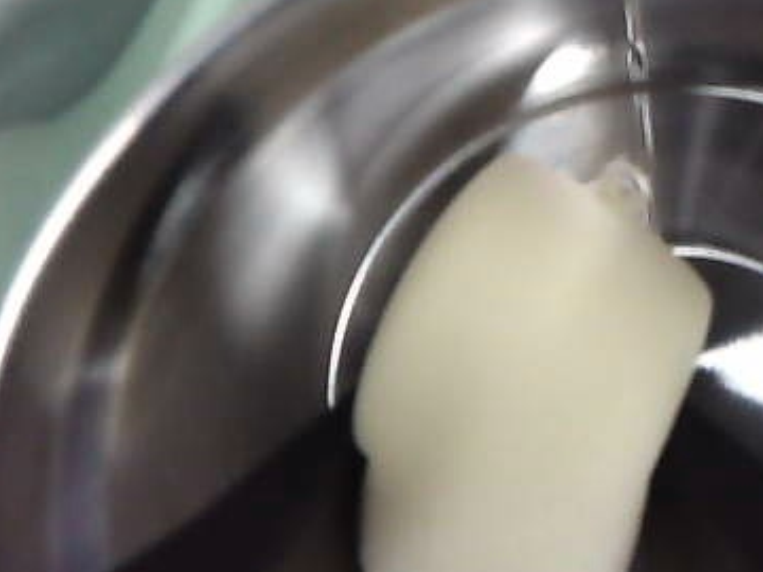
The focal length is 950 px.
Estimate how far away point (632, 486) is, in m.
0.09
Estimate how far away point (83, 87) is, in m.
0.14
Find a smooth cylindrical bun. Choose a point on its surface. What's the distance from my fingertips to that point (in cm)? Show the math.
Where the fingertips would meet: at (512, 406), depth ~ 12.3 cm
Smooth cylindrical bun: at (518, 445), depth ~ 9.2 cm
Ahead = object depth - fingertip depth = 9.2 - 12.3 = -3.1 cm
Right of the fingertips ~ 0.0 cm
Down from the fingertips ~ -0.4 cm
Total distance = sqrt(ahead**2 + right**2 + down**2) = sqrt((-3.1)**2 + 0.0**2 + (-0.4)**2) = 3.1 cm
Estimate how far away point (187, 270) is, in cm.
11.7
